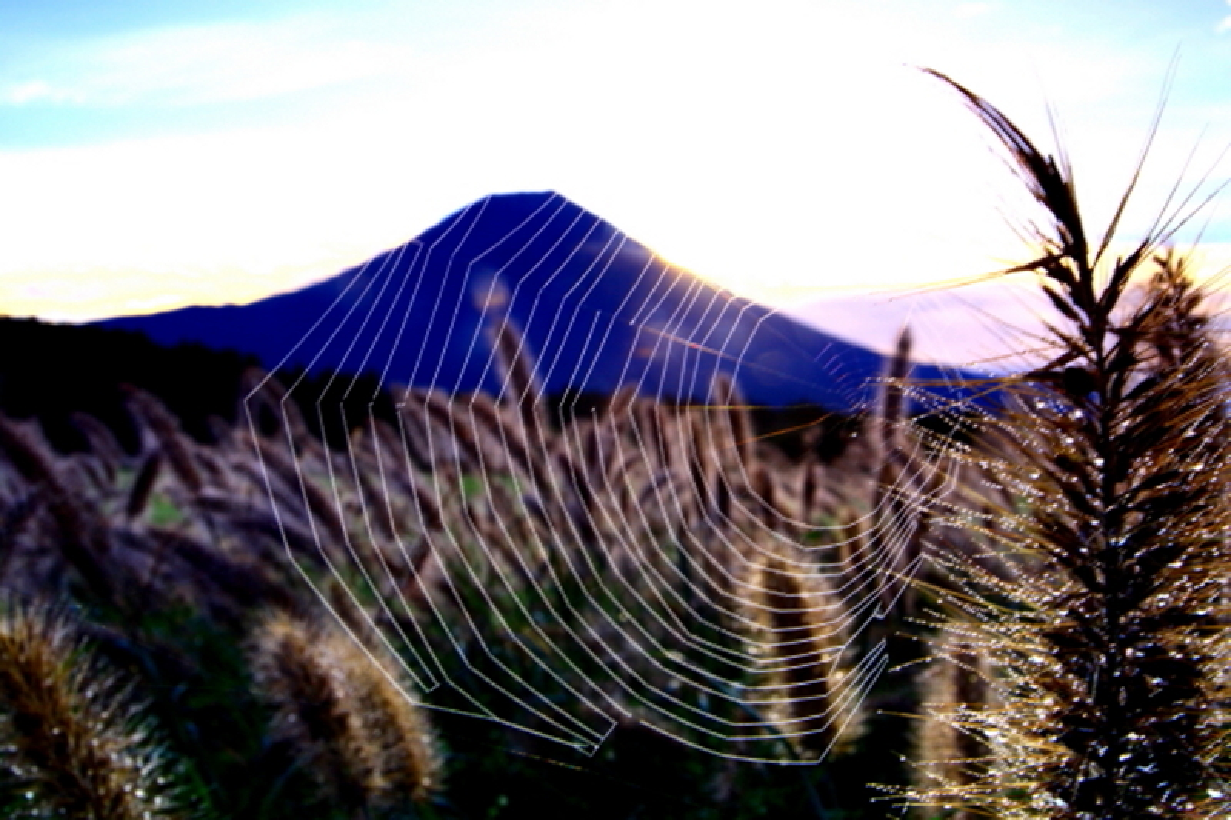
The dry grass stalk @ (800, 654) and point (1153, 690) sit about three hundred seven millimetres from each other.
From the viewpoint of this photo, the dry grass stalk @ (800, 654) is eight hundred fifty-six millimetres away.
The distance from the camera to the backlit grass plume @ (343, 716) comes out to nine hundred sixty-four millimetres.
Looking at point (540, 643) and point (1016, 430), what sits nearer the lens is point (1016, 430).
